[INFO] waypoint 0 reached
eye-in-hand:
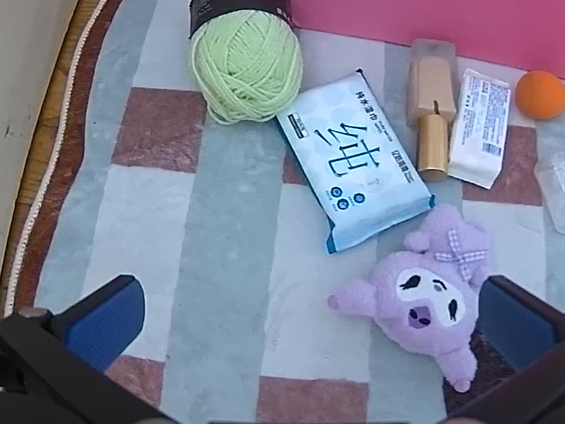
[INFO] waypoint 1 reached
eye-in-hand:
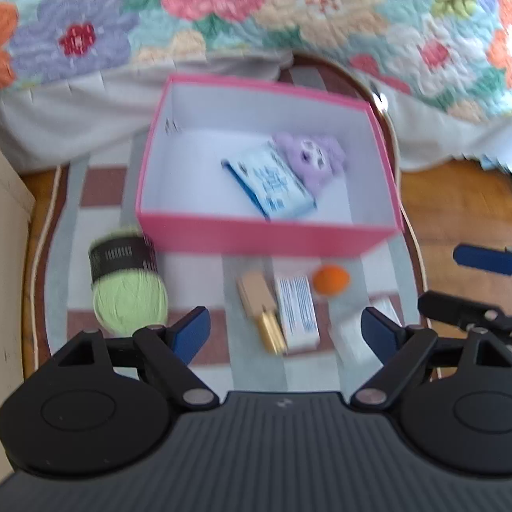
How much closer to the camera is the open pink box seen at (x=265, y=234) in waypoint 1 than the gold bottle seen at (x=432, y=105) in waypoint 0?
71 millimetres

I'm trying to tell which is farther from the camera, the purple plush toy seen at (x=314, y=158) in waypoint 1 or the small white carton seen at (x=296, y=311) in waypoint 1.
The purple plush toy

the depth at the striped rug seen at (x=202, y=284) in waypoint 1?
338 millimetres

